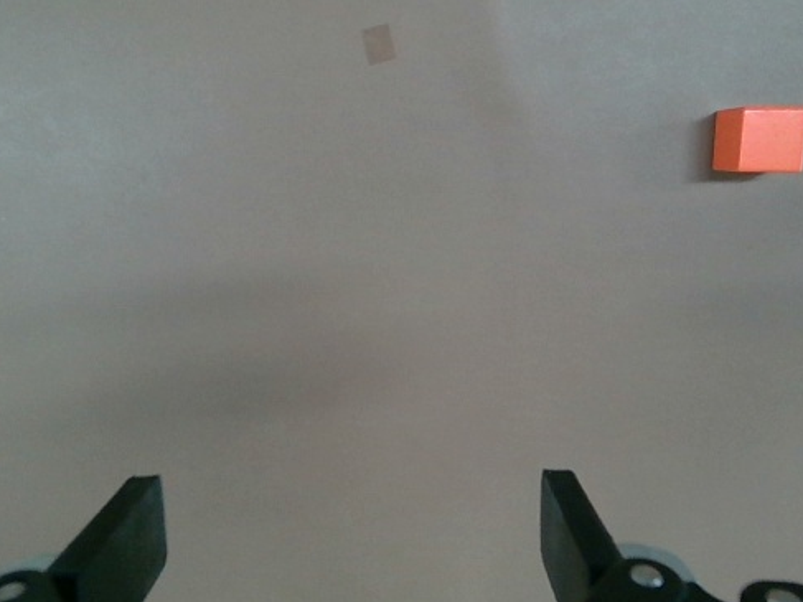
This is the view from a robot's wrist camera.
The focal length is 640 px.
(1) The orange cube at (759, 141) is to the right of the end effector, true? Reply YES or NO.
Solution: YES
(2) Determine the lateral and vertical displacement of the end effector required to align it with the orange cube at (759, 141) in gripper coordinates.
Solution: Move the gripper 0.285m to the right and 0.111m up.
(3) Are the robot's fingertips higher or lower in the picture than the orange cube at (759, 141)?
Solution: In the picture, the robot's fingertips appear lower than the orange cube at (759, 141).
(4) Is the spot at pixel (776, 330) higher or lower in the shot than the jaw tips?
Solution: In the shot, the spot at pixel (776, 330) appears higher than the jaw tips.
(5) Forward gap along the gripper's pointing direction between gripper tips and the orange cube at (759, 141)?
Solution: Looks like 0.329m.
